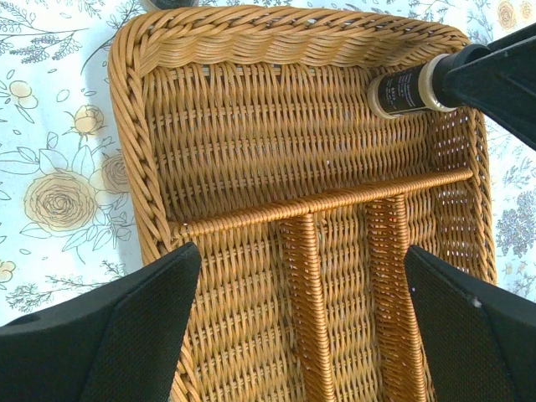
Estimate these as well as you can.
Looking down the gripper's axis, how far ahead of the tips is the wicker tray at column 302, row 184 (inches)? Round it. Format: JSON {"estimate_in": 5}
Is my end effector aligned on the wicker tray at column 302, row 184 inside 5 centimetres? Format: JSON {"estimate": false}
